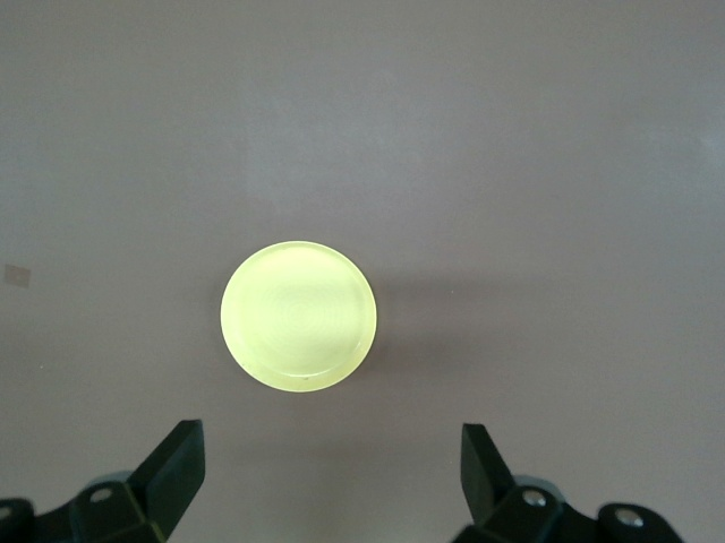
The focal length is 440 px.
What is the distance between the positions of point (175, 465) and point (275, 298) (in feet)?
1.353

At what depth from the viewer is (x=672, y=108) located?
0.515 metres

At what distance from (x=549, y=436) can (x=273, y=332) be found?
15.13 inches

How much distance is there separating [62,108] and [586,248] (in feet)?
2.101

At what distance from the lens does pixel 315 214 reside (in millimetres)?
524

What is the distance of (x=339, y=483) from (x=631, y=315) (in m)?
0.435

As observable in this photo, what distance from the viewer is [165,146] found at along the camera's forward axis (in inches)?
19.96

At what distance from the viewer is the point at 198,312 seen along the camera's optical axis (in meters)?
0.538

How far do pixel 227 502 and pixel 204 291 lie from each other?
0.286 m

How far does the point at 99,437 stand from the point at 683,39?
86.2 centimetres

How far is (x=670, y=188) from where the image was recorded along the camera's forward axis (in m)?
0.529

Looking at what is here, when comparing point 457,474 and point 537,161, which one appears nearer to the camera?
point 537,161

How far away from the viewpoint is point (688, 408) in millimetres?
572

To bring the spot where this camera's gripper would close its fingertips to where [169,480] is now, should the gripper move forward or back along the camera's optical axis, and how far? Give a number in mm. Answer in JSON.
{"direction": "back", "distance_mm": 41}

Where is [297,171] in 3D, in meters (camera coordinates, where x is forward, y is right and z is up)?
(0.516, -0.080, 0.120)

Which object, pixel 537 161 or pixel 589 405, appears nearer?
pixel 537 161

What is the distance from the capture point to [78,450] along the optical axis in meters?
0.561

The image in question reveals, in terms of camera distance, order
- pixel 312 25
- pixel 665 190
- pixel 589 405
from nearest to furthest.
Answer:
pixel 312 25
pixel 665 190
pixel 589 405

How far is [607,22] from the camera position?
1.637ft

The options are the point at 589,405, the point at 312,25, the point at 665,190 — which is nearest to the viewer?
the point at 312,25

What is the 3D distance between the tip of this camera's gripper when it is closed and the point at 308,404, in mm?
414

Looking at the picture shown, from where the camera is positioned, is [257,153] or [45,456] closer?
[257,153]

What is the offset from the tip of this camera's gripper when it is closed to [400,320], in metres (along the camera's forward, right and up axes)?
(0.382, 0.054, 0.001)

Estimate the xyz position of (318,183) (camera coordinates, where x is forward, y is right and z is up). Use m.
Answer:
(0.518, -0.055, 0.106)

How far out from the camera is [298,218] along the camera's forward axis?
52.4 centimetres

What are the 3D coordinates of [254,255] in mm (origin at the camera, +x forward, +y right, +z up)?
(514, -130, 21)

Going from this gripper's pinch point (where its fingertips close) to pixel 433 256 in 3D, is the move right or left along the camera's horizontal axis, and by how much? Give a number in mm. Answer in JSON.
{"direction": "right", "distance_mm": 93}
